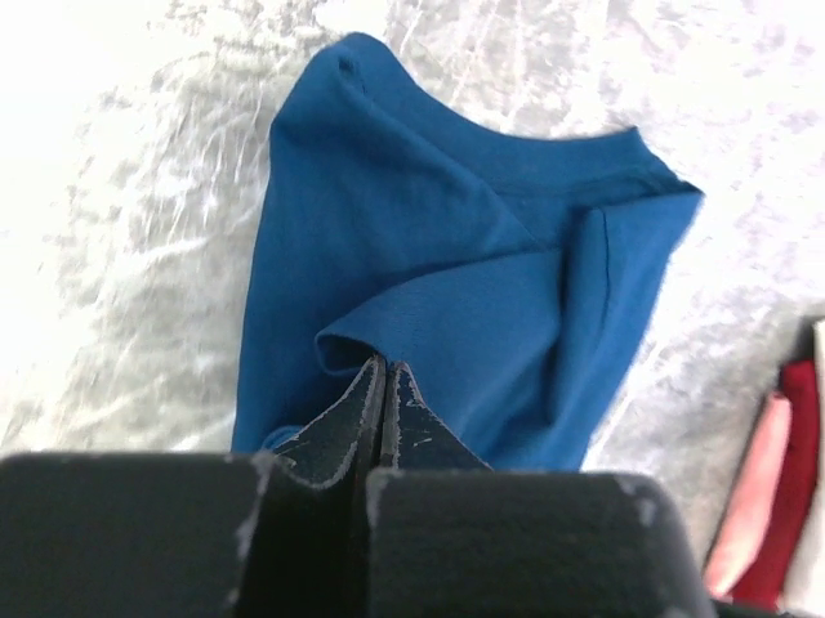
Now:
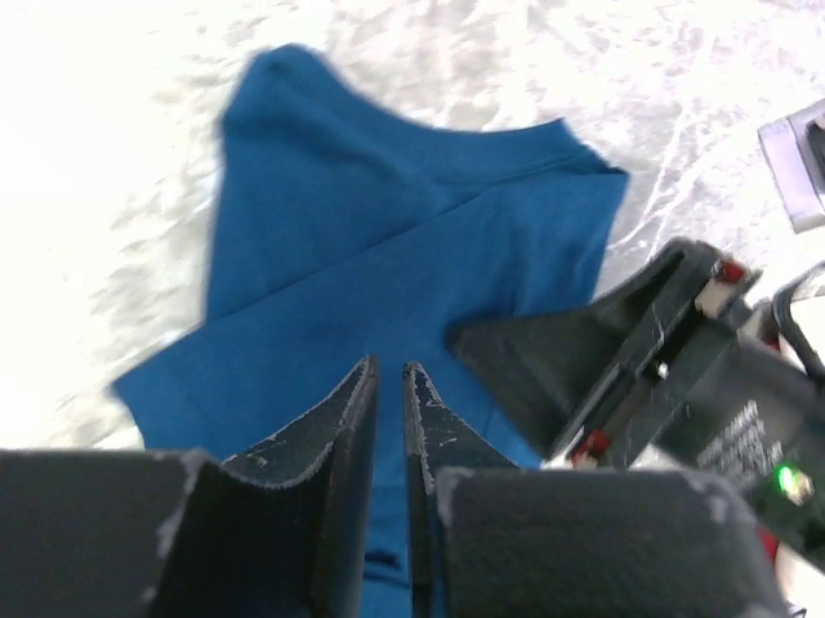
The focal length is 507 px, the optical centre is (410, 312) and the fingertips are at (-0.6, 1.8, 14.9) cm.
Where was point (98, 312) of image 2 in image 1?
[122, 335]
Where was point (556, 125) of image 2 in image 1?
[628, 136]
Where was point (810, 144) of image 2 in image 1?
out of view
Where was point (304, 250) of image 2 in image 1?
[354, 271]
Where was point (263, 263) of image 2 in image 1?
[307, 285]
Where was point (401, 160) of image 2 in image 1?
[466, 171]
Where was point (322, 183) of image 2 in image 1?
[380, 198]
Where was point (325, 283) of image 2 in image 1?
[374, 309]
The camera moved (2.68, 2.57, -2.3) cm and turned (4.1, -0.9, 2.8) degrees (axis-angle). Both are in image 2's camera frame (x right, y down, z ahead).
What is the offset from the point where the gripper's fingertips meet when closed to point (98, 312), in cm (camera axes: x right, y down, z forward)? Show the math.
Match in image 1: (122, 335)
Lens distortion: small
With the camera's turn undone = (122, 335) rotated by (-4.1, 0.9, -2.8) degrees = (133, 385)
Shift in y = 385 - 312 = 73 px
Pixels from centre = 385 - 312 = 73 px
Depth = (focal length * move down - pixels from centre * move ahead) / shift = (507 * 2.57 - 73 * (-2.3)) / 73 = (1302.99 - (-167.9)) / 73 = 1470.89 / 73 = 20.1 cm
Right of the camera = (x - centre x) * depth / focal length = (98 - 410) * 20.1 / 507 = -12.4 cm
Down from the camera = (y - centre y) * depth / focal length = (312 - 312) * 20.1 / 507 = 0.0 cm
Offset = (right, down, depth) - fingertips = (-12.4, 0.0, 20.1) - (-0.6, 1.8, 14.9) = (-11.8, -1.8, 5.2) cm
Between the fingers? no
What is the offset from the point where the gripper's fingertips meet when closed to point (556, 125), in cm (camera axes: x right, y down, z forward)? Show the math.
Match in image 1: (628, 136)
Lens distortion: small
With the camera's turn undone = (628, 136) rotated by (-4.1, 0.9, -2.8) degrees = (625, 164)
Shift in x = 625 - 556 = 69 px
Pixels from centre = 625 - 410 = 215 px
Depth = (focal length * move right - pixels from centre * move ahead) / shift = (507 * 2.68 - 215 * (-2.3)) / 69 = (1358.76 - (-494.5)) / 69 = 1853.26 / 69 = 26.9 cm
Right of the camera = (x - centre x) * depth / focal length = (556 - 410) * 26.9 / 507 = 7.7 cm
Down from the camera = (y - centre y) * depth / focal length = (125 - 312) * 26.9 / 507 = -9.9 cm
Offset = (right, down, depth) - fingertips = (7.7, -9.9, 26.9) - (-0.6, 1.8, 14.9) = (8.3, -11.7, 12.0) cm
Between the fingers? no
